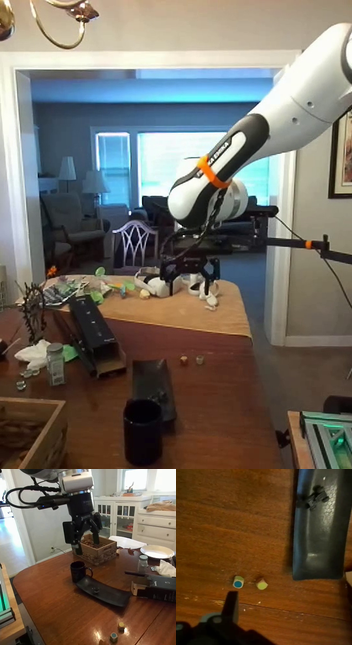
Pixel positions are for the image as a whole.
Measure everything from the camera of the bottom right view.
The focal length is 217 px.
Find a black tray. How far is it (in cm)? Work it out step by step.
Location: (321, 540)
Endpoints: (293, 523), (348, 526)
Apparent size = sqrt((348 - 293)^2 + (526 - 523)^2) = 55 px
Real size: about 10.3 cm
Distance = focal length * real size / apparent size = 217 * 10.3 / 55 = 40.6 cm
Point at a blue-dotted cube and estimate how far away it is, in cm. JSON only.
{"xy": [238, 582], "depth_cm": 44.7}
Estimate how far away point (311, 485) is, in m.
0.37
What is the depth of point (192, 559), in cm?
43.8
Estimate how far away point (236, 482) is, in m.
0.37
